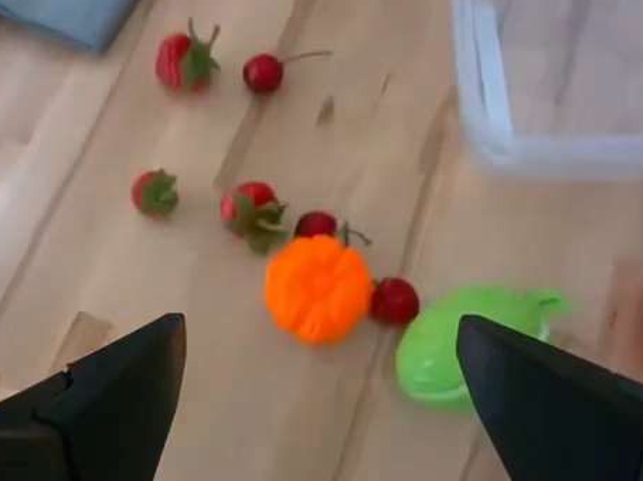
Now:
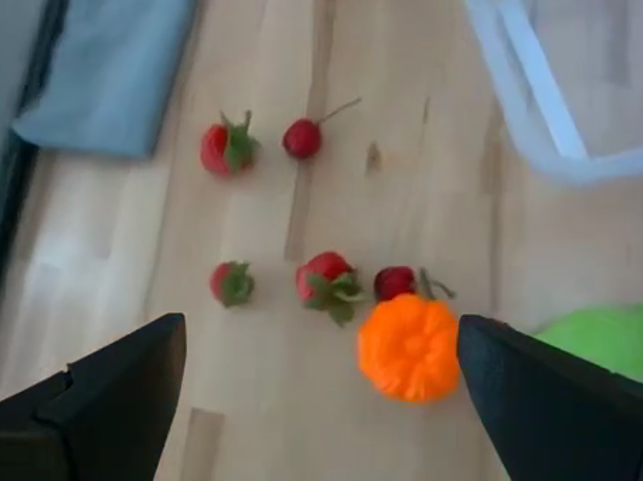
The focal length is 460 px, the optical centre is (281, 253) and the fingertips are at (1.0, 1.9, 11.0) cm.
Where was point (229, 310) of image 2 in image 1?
[145, 218]
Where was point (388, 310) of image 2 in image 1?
[304, 246]
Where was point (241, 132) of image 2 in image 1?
[204, 48]
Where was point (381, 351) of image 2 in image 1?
[288, 284]
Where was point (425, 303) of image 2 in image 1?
[341, 248]
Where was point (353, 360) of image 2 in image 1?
[259, 288]
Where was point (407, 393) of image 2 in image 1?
[301, 328]
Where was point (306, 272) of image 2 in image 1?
[234, 191]
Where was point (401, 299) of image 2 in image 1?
[319, 238]
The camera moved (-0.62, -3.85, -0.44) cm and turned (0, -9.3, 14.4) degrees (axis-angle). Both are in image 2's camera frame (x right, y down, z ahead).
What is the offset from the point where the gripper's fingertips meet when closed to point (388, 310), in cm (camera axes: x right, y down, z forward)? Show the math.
In image 1: (304, 246)
Lens distortion: small
With the camera's turn undone = (304, 246) rotated by (0, 9.3, -14.4) degrees = (377, 231)
Disparity in y = 231 - 310 = -79 px
Pixels from centre = 231 - 253 = -22 px
Depth = (focal length * move down - pixels from centre * move ahead) / disparity = (460 * (-3.85) - (-22) * (-0.44)) / (-79) = (-1771 - 9.68) / (-79) = -1780.68 / (-79) = 22.5 cm
Right of the camera = (x - centre x) * depth / focal length = (388 - 281) * 22.5 / 460 = 5.2 cm
Down from the camera = (y - centre y) * depth / focal length = (310 - 253) * 22.5 / 460 = 2.8 cm
Offset = (right, down, depth) - fingertips = (5.2, 2.8, 22.5) - (1.0, 1.9, 11.0) = (4.2, 0.9, 11.5) cm
Would the fingertips close on that exact spot? no
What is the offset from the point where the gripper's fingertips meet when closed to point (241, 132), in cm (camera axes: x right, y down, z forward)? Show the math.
In image 1: (204, 48)
Lens distortion: small
With the camera's turn undone = (204, 48) rotated by (0, 9.3, -14.4) degrees = (231, 68)
Disparity in y = 68 - 132 = -64 px
Pixels from centre = 68 - 253 = -185 px
Depth = (focal length * move down - pixels from centre * move ahead) / disparity = (460 * (-3.85) - (-185) * (-0.44)) / (-64) = (-1771 - 81.4) / (-64) = -1852.4 / (-64) = 28.9 cm
Right of the camera = (x - centre x) * depth / focal length = (241 - 281) * 28.9 / 460 = -2.5 cm
Down from the camera = (y - centre y) * depth / focal length = (132 - 253) * 28.9 / 460 = -7.6 cm
Offset = (right, down, depth) - fingertips = (-2.5, -7.6, 28.9) - (1.0, 1.9, 11.0) = (-3.5, -9.5, 17.9) cm
Would the fingertips close on that exact spot? no
